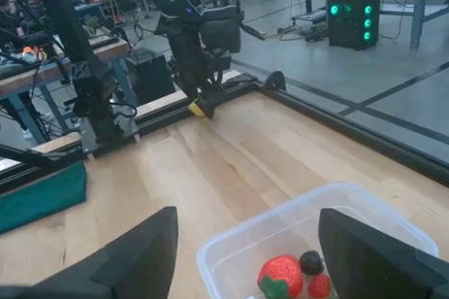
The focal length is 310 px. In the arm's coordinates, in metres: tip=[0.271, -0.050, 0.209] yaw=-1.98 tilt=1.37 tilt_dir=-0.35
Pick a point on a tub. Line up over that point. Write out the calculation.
Tub: at (302, 282)
Where the gripper would land: below the picture
Offset right in the picture ≈ 0.020 m
Offset up in the picture ≈ 0.120 m
Picture right, in the arm's axes = (cos(yaw), sin(yaw)) = (cos(-1.98), sin(-1.98)) = (-0.398, -0.917)
Picture up, in the arm's axes = (-sin(yaw), cos(yaw)) = (0.917, -0.398)
Move = offset right × picture right + offset up × picture up = 0.020 × (-0.398, -0.917) + 0.120 × (0.917, -0.398) = (0.102, -0.066) m
Target = tip + move = (0.271, -0.050) + (0.102, -0.066) = (0.373, -0.116) m
Length of the move = √(0.102² + (-0.066)²) = 0.121 m
Lined up before moving (within 0.02 m)? 0.121 ≥ 0.02, so no
